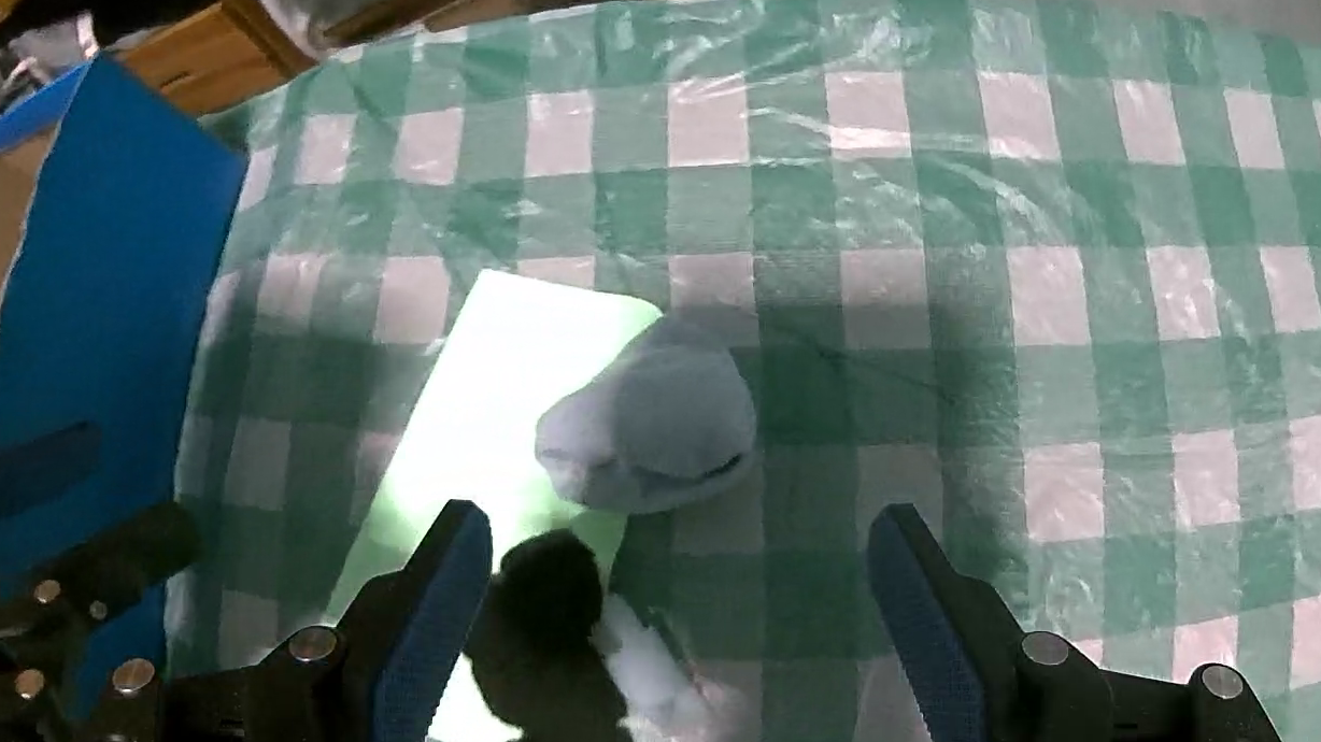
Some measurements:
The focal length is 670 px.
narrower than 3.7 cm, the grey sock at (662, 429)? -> No
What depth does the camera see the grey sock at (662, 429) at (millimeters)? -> 172 mm
